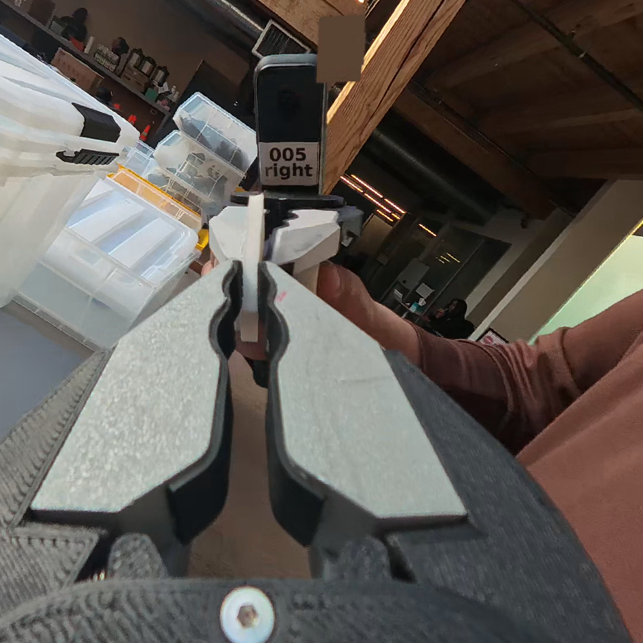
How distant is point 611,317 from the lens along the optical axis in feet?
1.350

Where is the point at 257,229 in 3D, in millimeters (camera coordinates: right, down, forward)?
(-23, -32, 150)

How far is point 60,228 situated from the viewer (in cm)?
66.4

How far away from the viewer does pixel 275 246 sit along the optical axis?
177mm

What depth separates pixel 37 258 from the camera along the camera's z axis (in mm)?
678

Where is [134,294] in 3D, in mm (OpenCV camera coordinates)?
(-346, -53, 766)

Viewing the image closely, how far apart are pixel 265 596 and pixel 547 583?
1.43 inches

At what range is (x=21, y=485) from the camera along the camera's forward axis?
0.062 meters

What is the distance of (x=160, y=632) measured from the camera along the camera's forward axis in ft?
0.156

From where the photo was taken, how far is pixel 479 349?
0.431 meters

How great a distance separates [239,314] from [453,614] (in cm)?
9.5

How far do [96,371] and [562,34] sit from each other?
396.3cm

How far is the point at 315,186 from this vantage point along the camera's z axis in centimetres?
30.4

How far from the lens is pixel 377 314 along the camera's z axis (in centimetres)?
36.4

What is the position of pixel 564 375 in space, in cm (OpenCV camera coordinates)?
(19.5, 4.2, 40.9)
